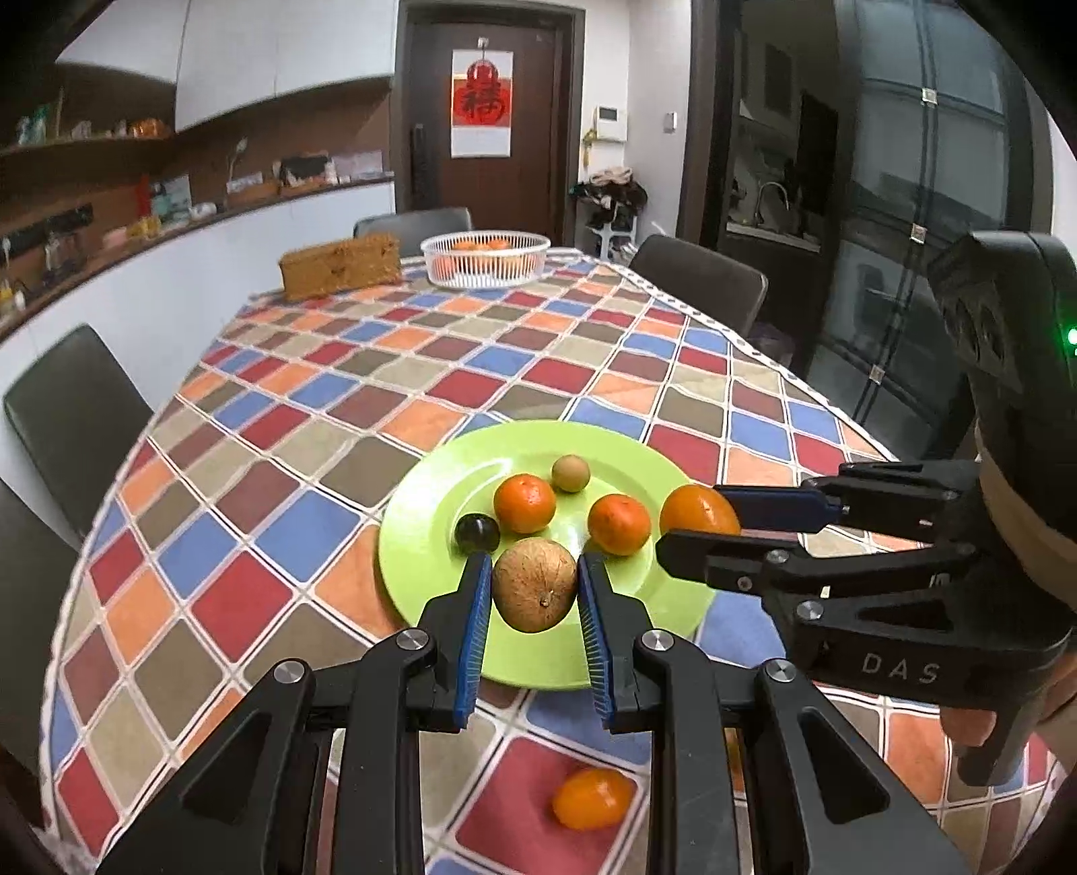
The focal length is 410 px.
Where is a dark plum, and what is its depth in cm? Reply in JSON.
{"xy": [476, 534], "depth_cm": 24.2}
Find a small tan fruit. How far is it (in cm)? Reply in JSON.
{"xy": [571, 473], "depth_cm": 28.9}
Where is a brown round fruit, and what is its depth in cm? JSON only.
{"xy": [534, 584], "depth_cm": 10.6}
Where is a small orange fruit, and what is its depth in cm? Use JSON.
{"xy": [593, 798], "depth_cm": 12.6}
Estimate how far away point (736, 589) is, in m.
0.111
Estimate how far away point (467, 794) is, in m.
0.144
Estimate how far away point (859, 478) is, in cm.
13.0
